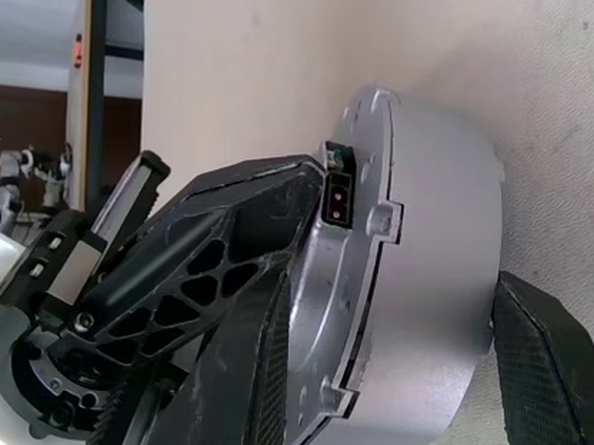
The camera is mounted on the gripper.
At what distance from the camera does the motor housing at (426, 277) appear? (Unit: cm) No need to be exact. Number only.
10

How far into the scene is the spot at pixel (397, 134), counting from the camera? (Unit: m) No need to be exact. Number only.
0.11

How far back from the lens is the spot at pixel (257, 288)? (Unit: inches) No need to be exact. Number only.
3

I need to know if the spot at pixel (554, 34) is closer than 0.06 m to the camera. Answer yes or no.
No.

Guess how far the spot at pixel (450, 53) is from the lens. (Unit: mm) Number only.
146

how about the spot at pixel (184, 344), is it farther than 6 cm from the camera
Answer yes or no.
Yes.

